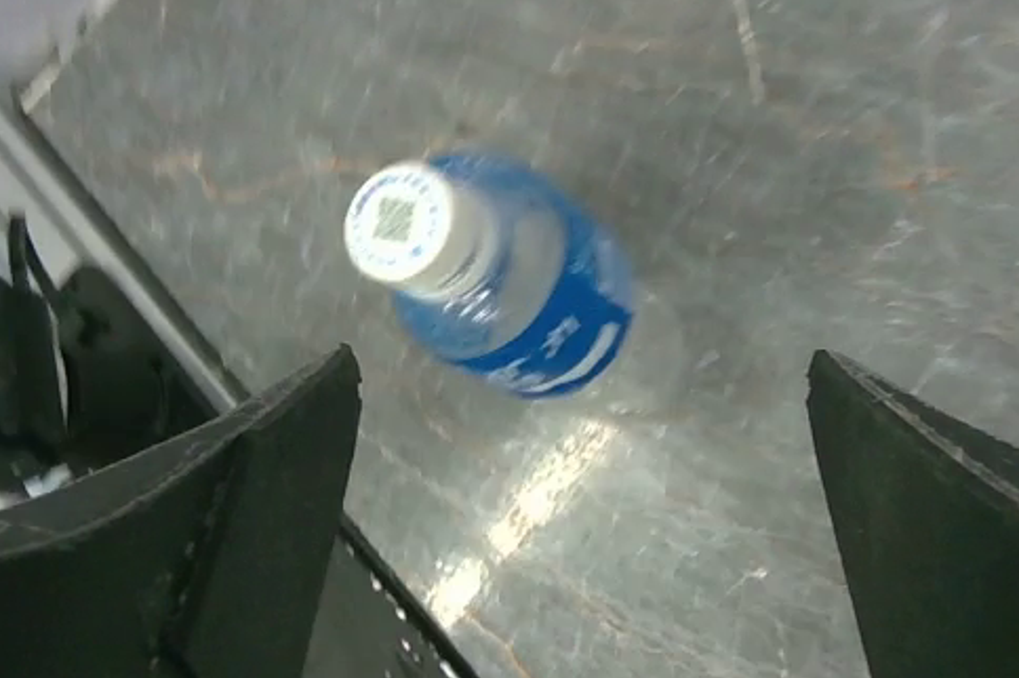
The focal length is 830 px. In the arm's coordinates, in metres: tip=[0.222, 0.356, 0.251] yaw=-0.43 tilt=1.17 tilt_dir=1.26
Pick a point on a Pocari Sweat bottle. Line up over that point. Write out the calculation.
Pocari Sweat bottle: at (506, 278)
Spot straight below the gripper: (734, 451)
Offset right in the picture ~ -0.036 m
Offset up in the picture ~ 0.034 m
Picture right, in the arm's axes = (cos(yaw), sin(yaw)) = (cos(-0.43), sin(-0.43)) = (0.909, -0.417)
Picture up, in the arm's axes = (-sin(yaw), cos(yaw)) = (0.417, 0.909)
Move = offset right * picture right + offset up * picture up = -0.036 * (0.909, -0.417) + 0.034 * (0.417, 0.909) = (-0.019, 0.046) m
Target = tip + move = (0.222, 0.356) + (-0.019, 0.046) = (0.203, 0.402) m
Length of the move = sqrt((-0.019)**2 + 0.046**2) = 0.050 m
Already lined up (within 0.02 m)? 0.050 >= 0.02, so no
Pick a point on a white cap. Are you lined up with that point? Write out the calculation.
White cap: at (417, 226)
Spot straight below the gripper: (734, 451)
Offset right in the picture ~ -0.050 m
Offset up in the picture ~ 0.041 m
Picture right, in the arm's axes = (cos(yaw), sin(yaw)) = (cos(-0.43), sin(-0.43)) = (0.909, -0.417)
Picture up, in the arm's axes = (-sin(yaw), cos(yaw)) = (0.417, 0.909)
Move = offset right * picture right + offset up * picture up = -0.050 * (0.909, -0.417) + 0.041 * (0.417, 0.909) = (-0.028, 0.058) m
Target = tip + move = (0.222, 0.356) + (-0.028, 0.058) = (0.194, 0.414) m
Length of the move = sqrt((-0.028)**2 + 0.058**2) = 0.064 m
Lined up (within 0.02 m)? 0.064 >= 0.02, so no
